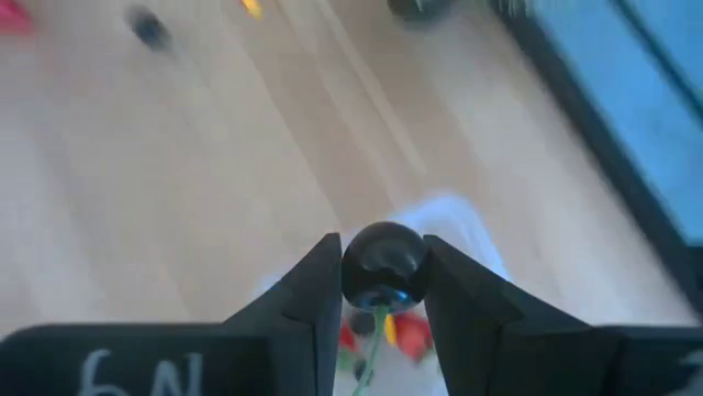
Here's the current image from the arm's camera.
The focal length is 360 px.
the spot at pixel (x=237, y=67) depth value - 32.4 cm.
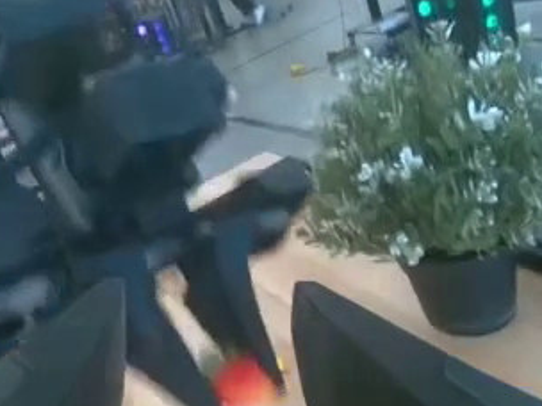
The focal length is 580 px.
the spot at pixel (x=166, y=114) depth value - 23.7 cm.
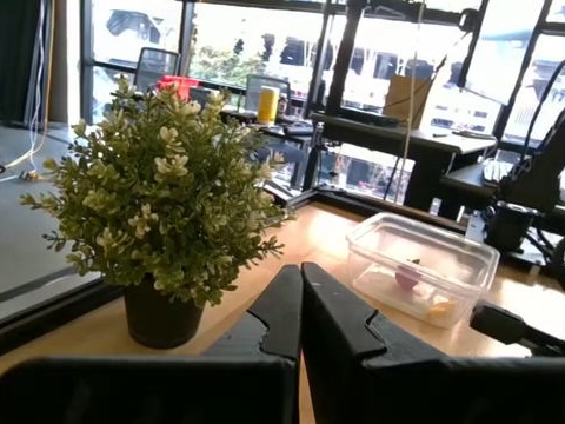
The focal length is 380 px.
the spot at pixel (x=214, y=287) depth value - 25.2 cm.
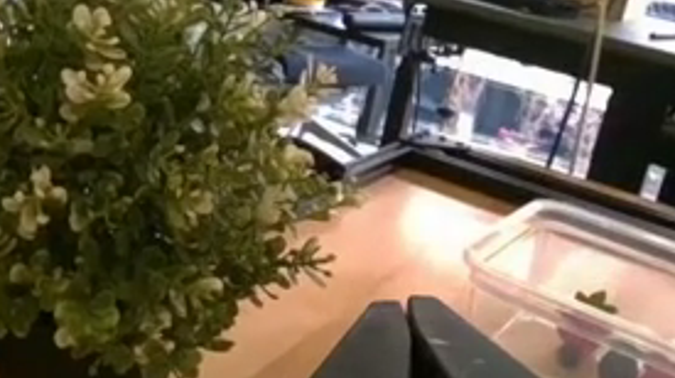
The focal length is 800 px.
the spot at pixel (x=276, y=374) depth value - 41.9 cm.
